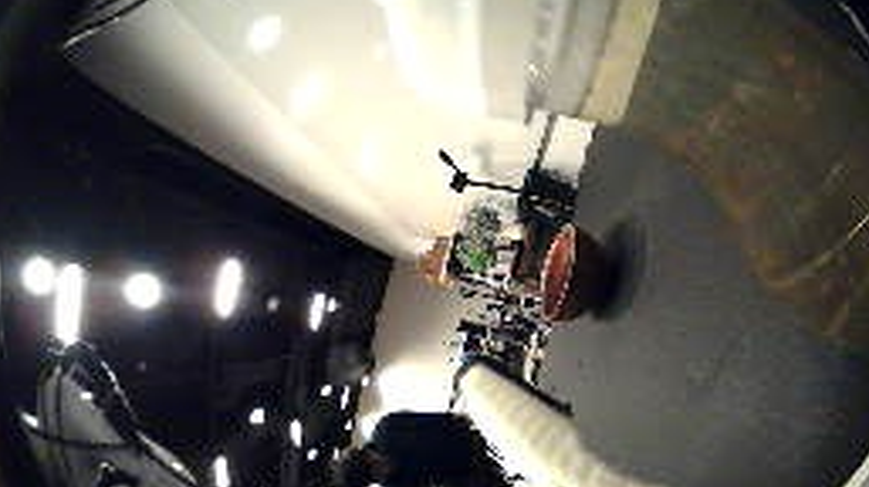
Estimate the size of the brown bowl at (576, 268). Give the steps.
Real size ≈ 14.8 cm
Edge pixels: (576, 228), (576, 316)
Apparent size = 316 - 228 = 88 px
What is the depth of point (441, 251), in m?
2.801
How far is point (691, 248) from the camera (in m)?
0.235
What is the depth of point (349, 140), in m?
1.236
